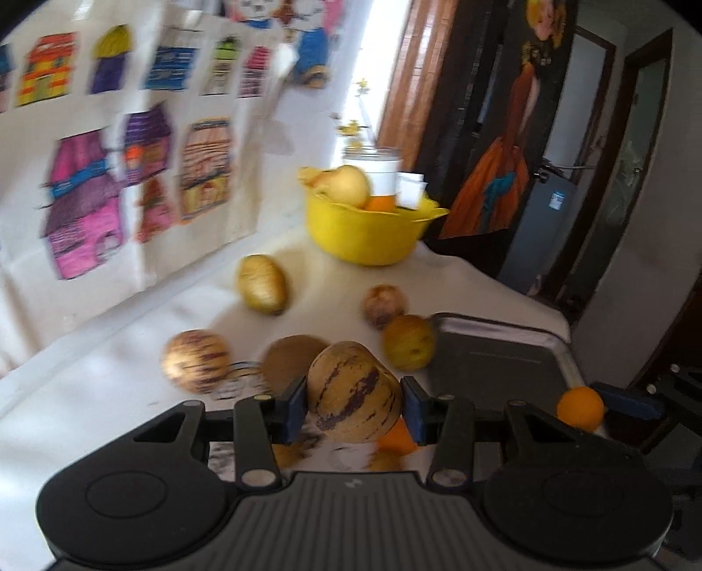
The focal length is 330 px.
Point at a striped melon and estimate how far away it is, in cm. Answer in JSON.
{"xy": [354, 397], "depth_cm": 12.7}
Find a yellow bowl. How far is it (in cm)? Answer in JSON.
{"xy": [359, 236], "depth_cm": 40.2}
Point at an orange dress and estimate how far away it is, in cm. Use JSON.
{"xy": [503, 159], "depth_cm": 88.2}
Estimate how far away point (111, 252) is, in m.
0.212
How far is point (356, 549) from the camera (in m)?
0.039
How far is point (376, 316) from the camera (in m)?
0.337
